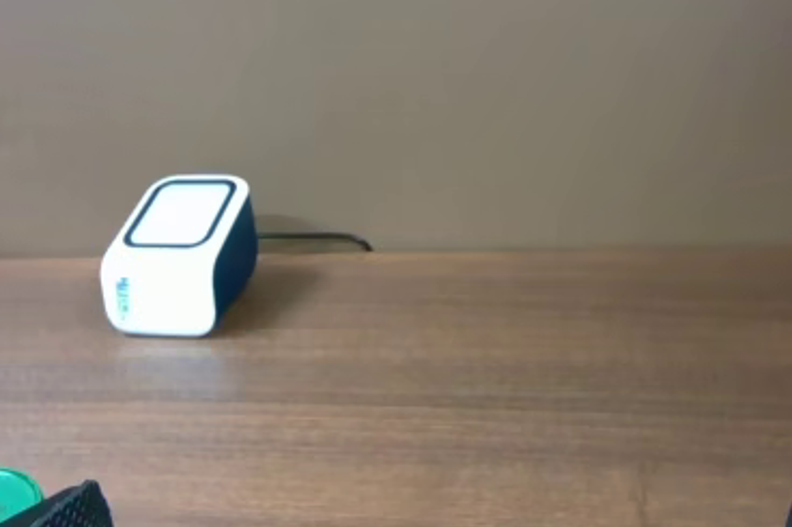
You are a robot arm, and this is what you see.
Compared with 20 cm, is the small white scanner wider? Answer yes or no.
no
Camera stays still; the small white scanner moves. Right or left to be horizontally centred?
right
